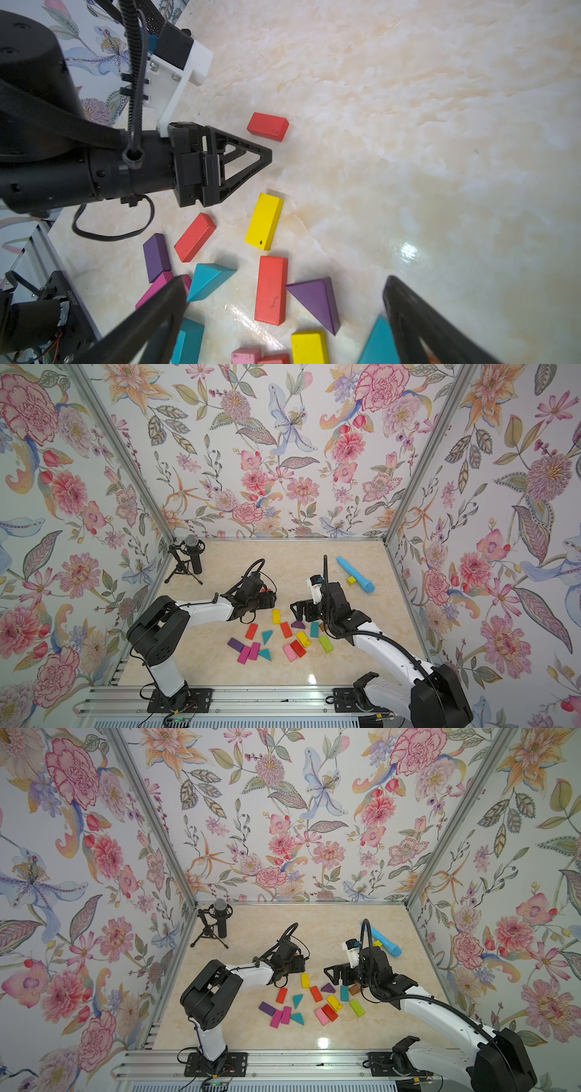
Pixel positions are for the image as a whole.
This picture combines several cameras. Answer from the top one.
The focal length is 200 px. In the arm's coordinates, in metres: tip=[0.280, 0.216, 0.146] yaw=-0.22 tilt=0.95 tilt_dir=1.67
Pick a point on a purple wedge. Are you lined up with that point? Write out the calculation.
Purple wedge: at (317, 299)
Going straight down, the gripper lands at: (337, 282)
Gap right in the image ≈ -0.013 m
Gap up in the image ≈ -0.013 m
Image right, in the arm's axes = (cos(yaw), sin(yaw)) = (cos(-0.22), sin(-0.22)) = (0.976, -0.218)
Image up, in the arm's axes = (-sin(yaw), cos(yaw)) = (0.218, 0.976)
Move = gap right × image right + gap up × image up = -0.013 × (0.976, -0.218) + (-0.013) × (0.218, 0.976) = (-0.016, -0.010) m
Target = tip + move = (0.280, 0.216) + (-0.016, -0.010) = (0.264, 0.206) m
Length of the move = √((-0.016)² + (-0.010)²) = 0.019 m
Lined up (within 0.02 m)? 0.019 < 0.02, so yes
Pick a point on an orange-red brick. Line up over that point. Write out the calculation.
Orange-red brick: at (272, 290)
Going straight down, the gripper lands at: (337, 282)
Gap right in the image ≈ -0.066 m
Gap up in the image ≈ -0.010 m
Image right, in the arm's axes = (cos(yaw), sin(yaw)) = (cos(-0.22), sin(-0.22)) = (0.976, -0.218)
Image up, in the arm's axes = (-sin(yaw), cos(yaw)) = (0.218, 0.976)
Move = gap right × image right + gap up × image up = -0.066 × (0.976, -0.218) + (-0.010) × (0.218, 0.976) = (-0.067, 0.005) m
Target = tip + move = (0.280, 0.216) + (-0.067, 0.005) = (0.213, 0.221) m
Length of the move = √((-0.067)² + 0.005²) = 0.067 m
Already lined up (within 0.02 m)? 0.067 ≥ 0.02, so no
